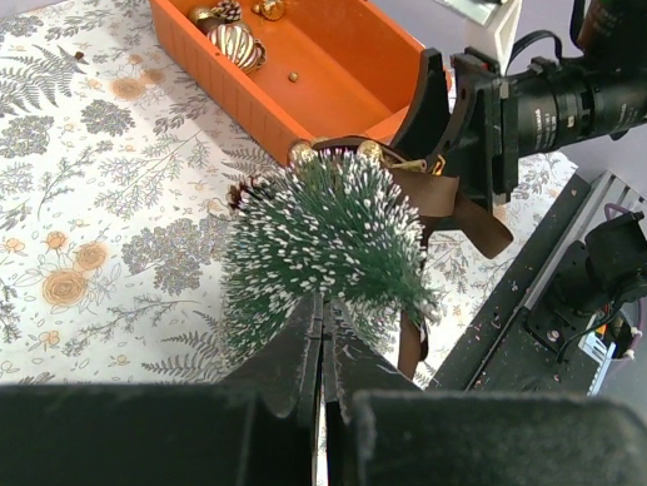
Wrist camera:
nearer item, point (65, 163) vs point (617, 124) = Point (617, 124).
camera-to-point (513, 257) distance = 0.678 m.
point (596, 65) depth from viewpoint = 0.303 m.
